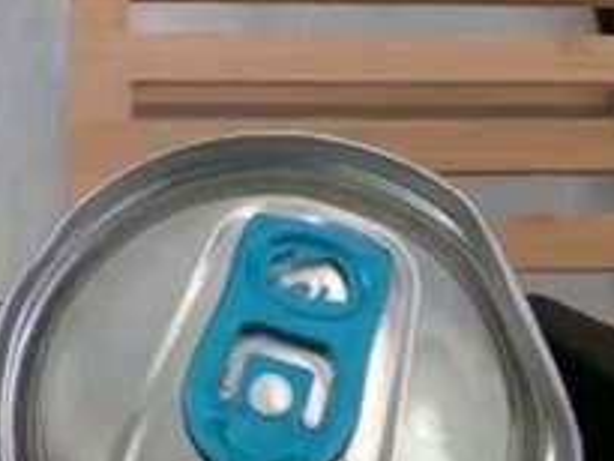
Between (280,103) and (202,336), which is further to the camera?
(280,103)

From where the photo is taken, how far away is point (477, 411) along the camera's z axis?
0.305 ft

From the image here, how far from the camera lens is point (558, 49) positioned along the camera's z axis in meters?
0.285

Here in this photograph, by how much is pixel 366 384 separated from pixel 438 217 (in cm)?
1.9

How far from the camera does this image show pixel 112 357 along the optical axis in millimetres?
91

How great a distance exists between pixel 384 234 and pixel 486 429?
2.0 centimetres

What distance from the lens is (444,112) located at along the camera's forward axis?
28.1 centimetres

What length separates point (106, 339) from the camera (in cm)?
9.2

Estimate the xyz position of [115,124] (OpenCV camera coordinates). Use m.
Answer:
(-0.051, -0.028, 0.253)

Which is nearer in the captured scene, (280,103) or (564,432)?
(564,432)

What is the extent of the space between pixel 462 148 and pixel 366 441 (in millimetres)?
186

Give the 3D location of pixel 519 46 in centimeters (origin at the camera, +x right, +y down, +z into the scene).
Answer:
(5.8, -5.2, 28.3)

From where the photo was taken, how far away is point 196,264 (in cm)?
9.5

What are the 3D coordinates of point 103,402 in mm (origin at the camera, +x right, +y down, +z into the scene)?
(-19, 16, 89)

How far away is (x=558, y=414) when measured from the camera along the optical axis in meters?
0.092

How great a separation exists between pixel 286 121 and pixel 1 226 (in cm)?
19.2

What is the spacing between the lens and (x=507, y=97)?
0.284 m

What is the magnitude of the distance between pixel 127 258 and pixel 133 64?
0.175 metres

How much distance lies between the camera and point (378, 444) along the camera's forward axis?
9.0 cm
